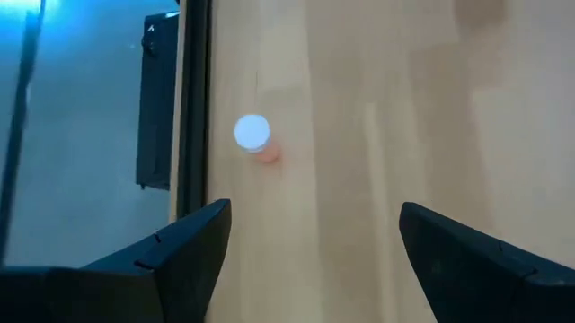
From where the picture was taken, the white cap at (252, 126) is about 21 centimeters away.
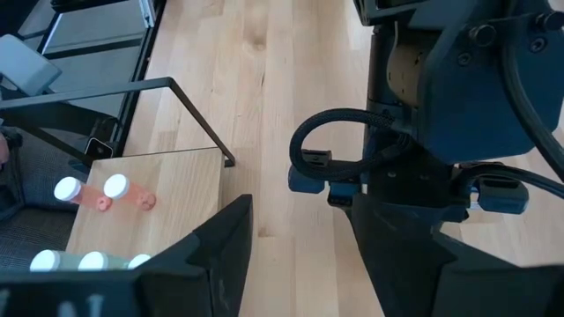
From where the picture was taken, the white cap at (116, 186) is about 31 centimeters away.
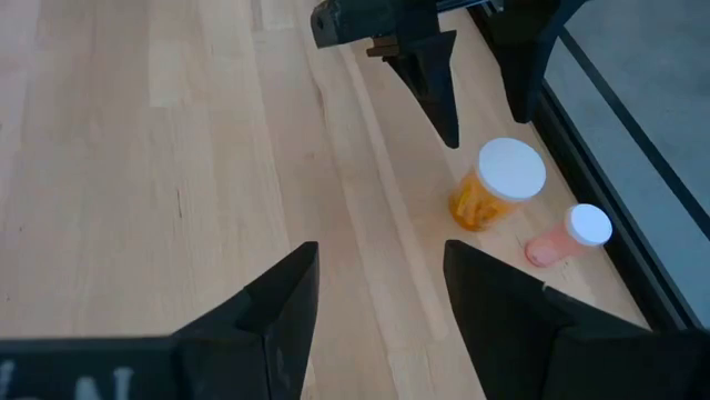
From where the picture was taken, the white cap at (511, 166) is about 23 centimeters away.
